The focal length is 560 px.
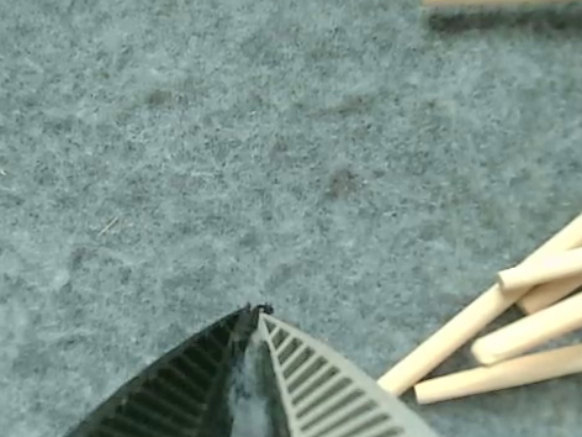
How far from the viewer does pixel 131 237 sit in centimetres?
13.5

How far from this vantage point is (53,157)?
0.458 ft

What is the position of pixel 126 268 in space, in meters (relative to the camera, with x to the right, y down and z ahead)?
(-0.040, 0.012, 0.134)

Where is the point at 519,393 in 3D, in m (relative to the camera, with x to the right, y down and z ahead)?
(0.050, 0.038, 0.124)

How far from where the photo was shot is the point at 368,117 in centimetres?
13.3

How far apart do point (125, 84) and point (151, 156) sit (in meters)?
0.020

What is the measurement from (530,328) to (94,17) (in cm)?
12.6

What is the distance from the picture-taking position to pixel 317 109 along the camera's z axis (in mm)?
135

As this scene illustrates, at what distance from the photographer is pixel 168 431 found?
3.45 inches

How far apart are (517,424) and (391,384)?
0.094ft

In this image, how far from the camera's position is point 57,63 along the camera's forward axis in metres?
0.142

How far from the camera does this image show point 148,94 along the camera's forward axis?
0.456 feet

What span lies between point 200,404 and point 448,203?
2.82 inches

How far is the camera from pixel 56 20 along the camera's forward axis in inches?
5.66

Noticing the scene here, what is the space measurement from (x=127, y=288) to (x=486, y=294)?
0.083m

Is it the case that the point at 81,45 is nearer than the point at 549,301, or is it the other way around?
the point at 549,301

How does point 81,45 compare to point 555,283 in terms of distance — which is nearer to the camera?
point 555,283

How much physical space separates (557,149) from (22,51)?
133 millimetres

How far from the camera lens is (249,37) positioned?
0.138 metres

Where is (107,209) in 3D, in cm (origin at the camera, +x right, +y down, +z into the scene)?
(-4.5, -0.2, 13.7)
